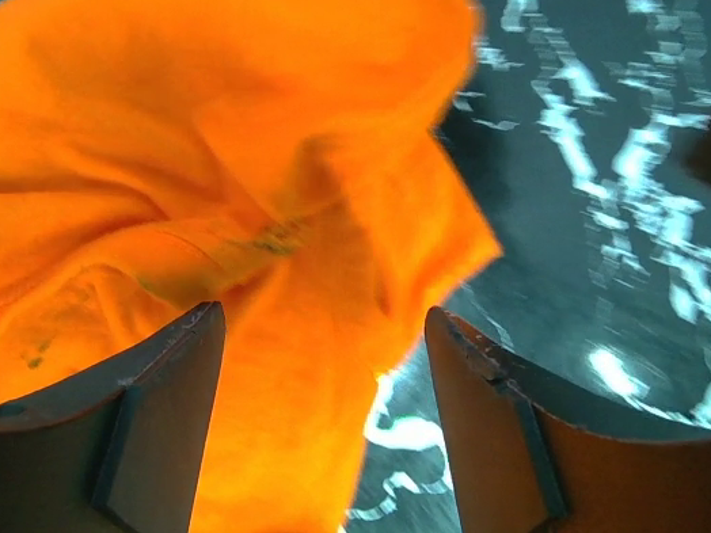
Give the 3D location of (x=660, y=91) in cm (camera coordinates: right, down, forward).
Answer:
(11.7, -6.8, 20.5)

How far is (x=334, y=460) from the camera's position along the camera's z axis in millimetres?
199

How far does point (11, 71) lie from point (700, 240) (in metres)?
0.252

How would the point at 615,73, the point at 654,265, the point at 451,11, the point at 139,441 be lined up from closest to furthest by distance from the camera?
the point at 139,441 < the point at 451,11 < the point at 615,73 < the point at 654,265

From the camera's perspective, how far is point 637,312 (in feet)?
0.734

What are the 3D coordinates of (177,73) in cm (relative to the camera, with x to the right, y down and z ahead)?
(-4.7, -5.1, 13.6)

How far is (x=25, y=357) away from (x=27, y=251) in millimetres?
40

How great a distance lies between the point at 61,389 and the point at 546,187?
0.175 m

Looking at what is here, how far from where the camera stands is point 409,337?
0.193 metres

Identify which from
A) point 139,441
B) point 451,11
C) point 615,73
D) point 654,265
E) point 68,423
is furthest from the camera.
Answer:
point 654,265

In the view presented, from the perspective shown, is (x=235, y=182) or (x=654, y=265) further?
(x=654, y=265)

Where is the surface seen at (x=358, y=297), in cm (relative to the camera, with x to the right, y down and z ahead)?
(0.1, 1.1, 18.5)

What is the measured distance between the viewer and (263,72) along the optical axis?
0.142m

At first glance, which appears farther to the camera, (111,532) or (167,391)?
(167,391)

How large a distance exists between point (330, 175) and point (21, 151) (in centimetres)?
8.5

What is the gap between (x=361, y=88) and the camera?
0.490ft

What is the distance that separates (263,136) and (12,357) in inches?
4.14

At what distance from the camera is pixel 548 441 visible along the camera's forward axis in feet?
0.233

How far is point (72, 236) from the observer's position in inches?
5.75

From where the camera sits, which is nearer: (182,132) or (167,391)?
(167,391)

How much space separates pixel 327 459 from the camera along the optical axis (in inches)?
7.79

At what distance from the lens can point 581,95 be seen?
0.648 feet

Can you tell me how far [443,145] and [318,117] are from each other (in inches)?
2.19
